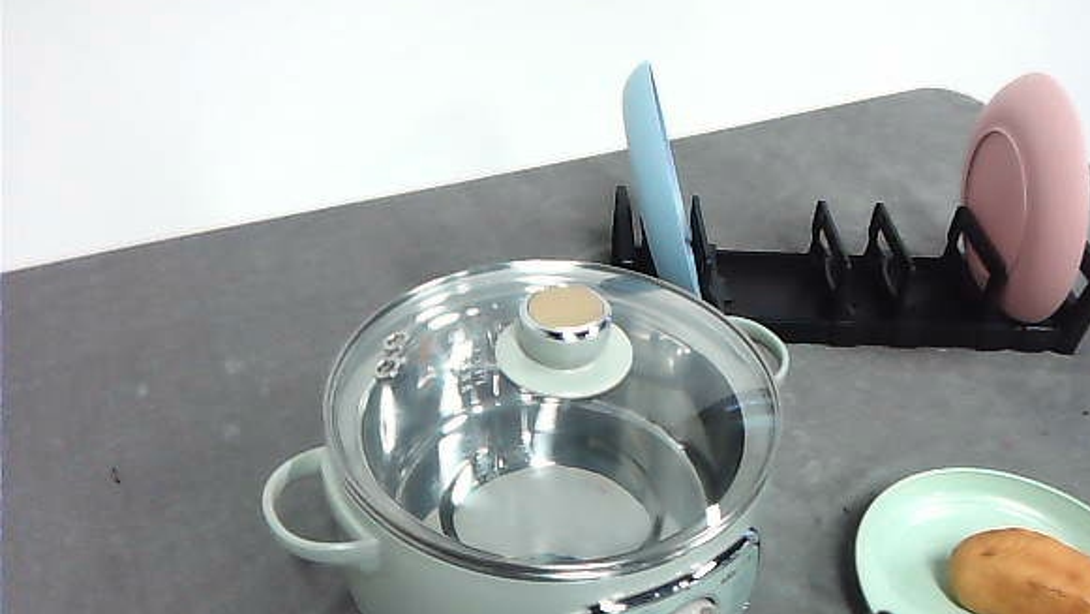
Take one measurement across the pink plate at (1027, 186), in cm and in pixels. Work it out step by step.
Physical size ≈ 19.2 cm
Opposite edges: (1026, 76), (1026, 320)
Apparent size = 320 - 76 = 244 px
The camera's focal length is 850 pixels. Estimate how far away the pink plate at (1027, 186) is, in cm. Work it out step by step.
Depth = focal length * physical size / apparent size = 850 * 19.2 / 244 = 66.9 cm
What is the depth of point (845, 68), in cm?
109.5
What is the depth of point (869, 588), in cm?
54.1
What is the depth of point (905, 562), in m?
0.572
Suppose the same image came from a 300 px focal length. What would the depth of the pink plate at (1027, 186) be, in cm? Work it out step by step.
Depth = focal length * physical size / apparent size = 300 * 19.2 / 244 = 23.6 cm
